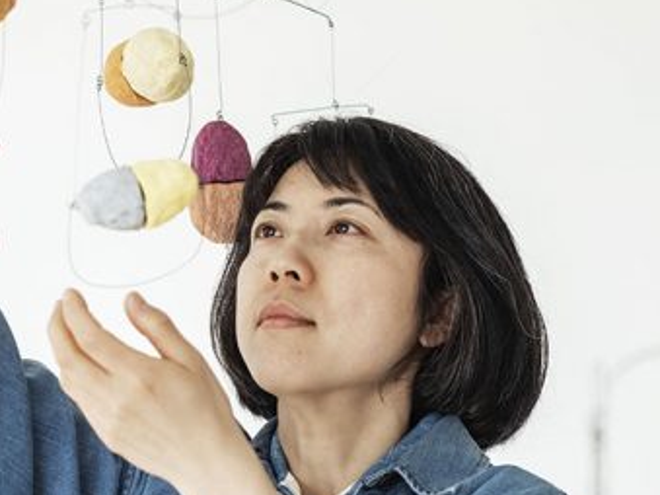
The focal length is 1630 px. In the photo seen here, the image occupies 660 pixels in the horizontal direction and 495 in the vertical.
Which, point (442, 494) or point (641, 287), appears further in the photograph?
point (641, 287)

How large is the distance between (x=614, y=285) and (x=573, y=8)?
23 centimetres

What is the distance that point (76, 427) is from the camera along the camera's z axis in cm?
84

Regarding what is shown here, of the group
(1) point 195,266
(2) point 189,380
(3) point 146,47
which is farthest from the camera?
(1) point 195,266

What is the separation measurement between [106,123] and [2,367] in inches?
23.7

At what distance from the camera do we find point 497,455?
4.46ft

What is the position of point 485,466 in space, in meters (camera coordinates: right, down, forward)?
(0.08, 0.11, 0.83)

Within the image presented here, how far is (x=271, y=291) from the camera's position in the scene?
31.4 inches

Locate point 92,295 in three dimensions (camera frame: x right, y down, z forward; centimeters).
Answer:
(-20, 4, 137)

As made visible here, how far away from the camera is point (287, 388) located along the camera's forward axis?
0.80 m

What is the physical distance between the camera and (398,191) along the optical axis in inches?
33.2

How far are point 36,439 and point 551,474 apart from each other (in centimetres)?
64

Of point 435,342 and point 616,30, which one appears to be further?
point 616,30

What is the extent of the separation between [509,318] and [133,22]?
590 millimetres

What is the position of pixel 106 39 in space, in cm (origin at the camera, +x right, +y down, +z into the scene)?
(-19, -17, 136)

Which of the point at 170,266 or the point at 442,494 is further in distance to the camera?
the point at 170,266

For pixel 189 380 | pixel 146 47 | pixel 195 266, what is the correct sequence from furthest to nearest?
pixel 195 266 → pixel 146 47 → pixel 189 380

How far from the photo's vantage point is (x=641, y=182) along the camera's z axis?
139cm

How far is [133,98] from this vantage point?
0.84m

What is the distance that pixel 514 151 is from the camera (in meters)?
1.37

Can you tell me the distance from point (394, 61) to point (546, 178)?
16 centimetres

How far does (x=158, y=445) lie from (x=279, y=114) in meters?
0.68

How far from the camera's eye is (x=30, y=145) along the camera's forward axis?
4.48 ft
